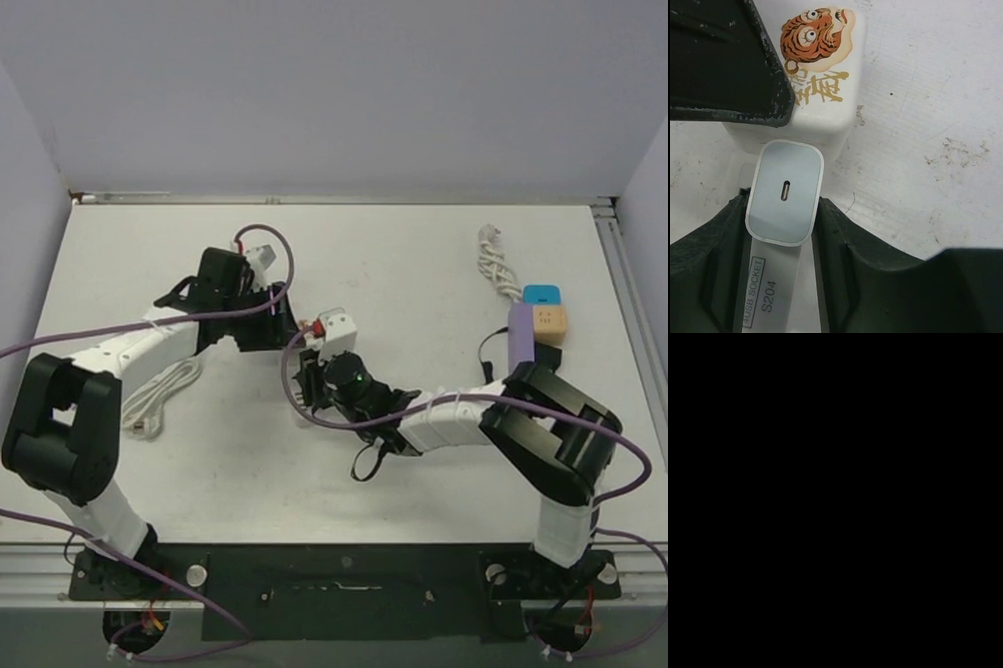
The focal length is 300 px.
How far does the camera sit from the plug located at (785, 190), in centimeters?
roughly 11.9 centimeters
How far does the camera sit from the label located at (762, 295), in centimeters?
roughly 13.2 centimeters
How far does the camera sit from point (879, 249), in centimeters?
roughly 8.3 centimeters
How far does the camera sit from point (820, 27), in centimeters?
roughly 11.7 centimeters
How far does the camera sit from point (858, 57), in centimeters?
roughly 11.8 centimeters
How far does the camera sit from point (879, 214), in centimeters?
roughly 19.0 centimeters
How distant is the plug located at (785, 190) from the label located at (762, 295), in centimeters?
roughly 5.2 centimeters
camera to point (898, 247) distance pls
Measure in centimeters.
roughly 18.5 centimeters
